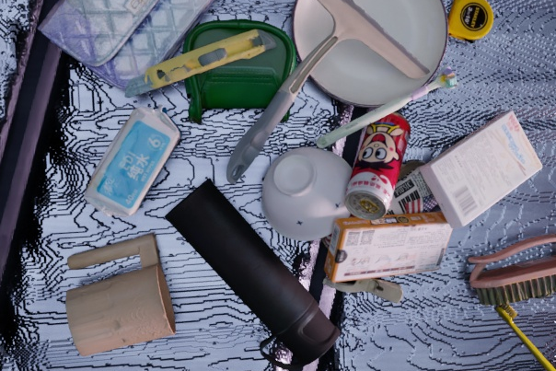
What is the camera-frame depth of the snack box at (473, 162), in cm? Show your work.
Edge pixels: (436, 200), (528, 139)
True size across the line of sight ≈ 13.6 cm
Apparent size = sqrt((528 - 436)^2 + (200 - 139)^2) = 110 px
Focal length ≈ 840 px
Depth = focal length * true size / apparent size = 840 * 13.6 / 110 = 103.9 cm
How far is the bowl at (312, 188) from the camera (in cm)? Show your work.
Edge pixels: (306, 146), (306, 241)
True size across the line of sight ≈ 11.0 cm
Apparent size = 241 - 146 = 95 px
Depth = focal length * true size / apparent size = 840 * 11.0 / 95 = 97.3 cm
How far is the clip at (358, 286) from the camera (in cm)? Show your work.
Edge pixels: (325, 278), (402, 294)
True size across the line of sight ≈ 9.7 cm
Apparent size = sqrt((402 - 325)^2 + (294 - 278)^2) = 79 px
Depth = focal length * true size / apparent size = 840 * 9.7 / 79 = 103.1 cm
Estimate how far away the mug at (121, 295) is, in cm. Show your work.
Edge pixels: (65, 308), (166, 283)
True size across the line of sight ≈ 11.9 cm
Apparent size = sqrt((166 - 65)^2 + (308 - 283)^2) = 104 px
Depth = focal length * true size / apparent size = 840 * 11.9 / 104 = 96.1 cm
